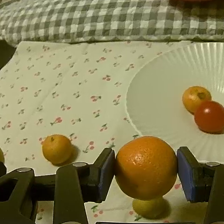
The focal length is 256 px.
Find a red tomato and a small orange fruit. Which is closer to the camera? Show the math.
Red tomato: pixel (211, 117), depth: about 26.8 cm
Small orange fruit: pixel (195, 98), depth: about 29.6 cm
Compare the depths: 26.8 < 29.6
Closer: red tomato
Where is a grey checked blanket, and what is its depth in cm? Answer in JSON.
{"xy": [111, 8], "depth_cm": 50.2}
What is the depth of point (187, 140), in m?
0.260
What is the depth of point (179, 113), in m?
0.307
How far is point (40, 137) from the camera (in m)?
0.324
